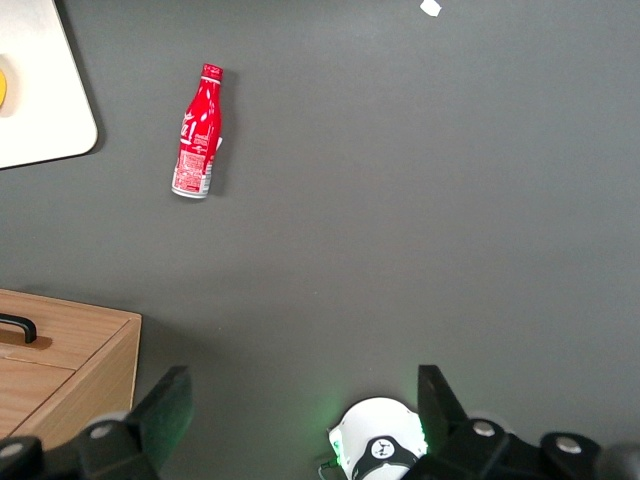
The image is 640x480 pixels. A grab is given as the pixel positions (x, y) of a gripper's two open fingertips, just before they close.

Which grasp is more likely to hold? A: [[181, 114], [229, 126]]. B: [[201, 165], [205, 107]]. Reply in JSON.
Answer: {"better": "A", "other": "too_narrow"}

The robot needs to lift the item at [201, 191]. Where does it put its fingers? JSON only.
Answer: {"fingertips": [[180, 126], [227, 139]]}

